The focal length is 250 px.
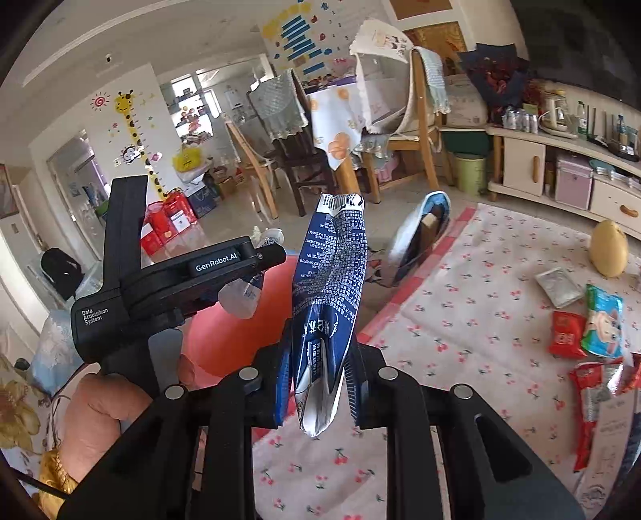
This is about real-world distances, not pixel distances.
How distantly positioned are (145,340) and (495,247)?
1.413 feet

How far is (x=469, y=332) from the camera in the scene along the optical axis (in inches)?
9.07

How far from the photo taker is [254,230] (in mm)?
1876

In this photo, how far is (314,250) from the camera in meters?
0.127

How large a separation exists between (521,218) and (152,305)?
1.720ft

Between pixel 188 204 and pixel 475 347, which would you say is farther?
pixel 188 204

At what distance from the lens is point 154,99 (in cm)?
208.4

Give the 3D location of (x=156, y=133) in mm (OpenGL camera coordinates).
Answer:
(-2098, 1666, -2271)

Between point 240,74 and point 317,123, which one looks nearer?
point 317,123

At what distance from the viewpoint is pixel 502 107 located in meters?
0.826

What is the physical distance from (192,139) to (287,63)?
5.361 feet

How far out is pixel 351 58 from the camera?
3.376 ft

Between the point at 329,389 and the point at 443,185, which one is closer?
the point at 329,389

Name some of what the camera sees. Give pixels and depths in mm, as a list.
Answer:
- bench [481, 280]: 278 mm
- flattened carton [331, 304]: 98 mm

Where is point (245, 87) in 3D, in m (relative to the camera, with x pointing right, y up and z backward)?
(-1.474, 3.411, -3.673)

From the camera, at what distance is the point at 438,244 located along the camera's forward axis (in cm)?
36.7

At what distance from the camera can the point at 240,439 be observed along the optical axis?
0.047 meters

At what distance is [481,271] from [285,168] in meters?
1.473
